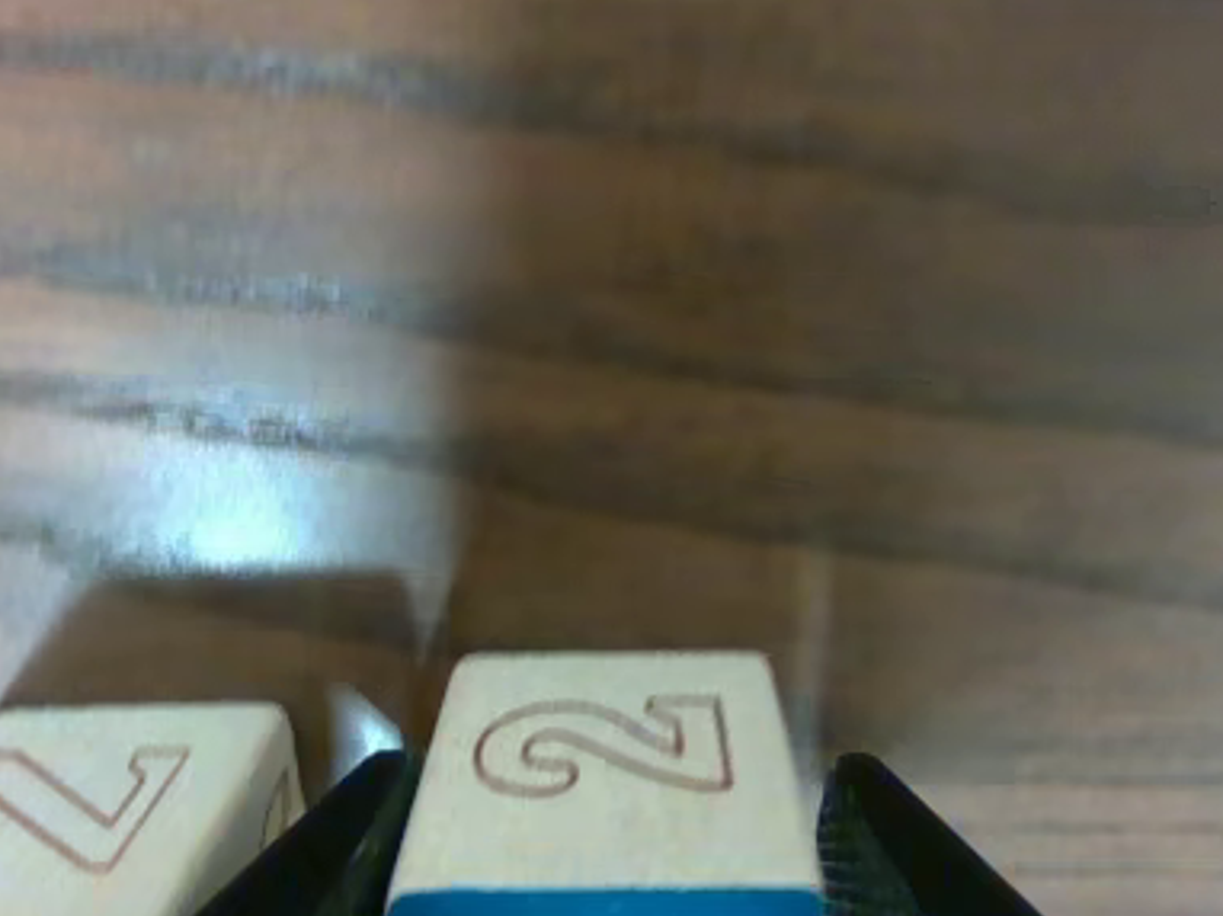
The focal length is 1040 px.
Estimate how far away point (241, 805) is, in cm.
8.8
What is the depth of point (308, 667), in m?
0.10
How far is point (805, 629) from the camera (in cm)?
9.8
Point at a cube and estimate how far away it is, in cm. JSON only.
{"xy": [609, 866], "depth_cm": 7.2}
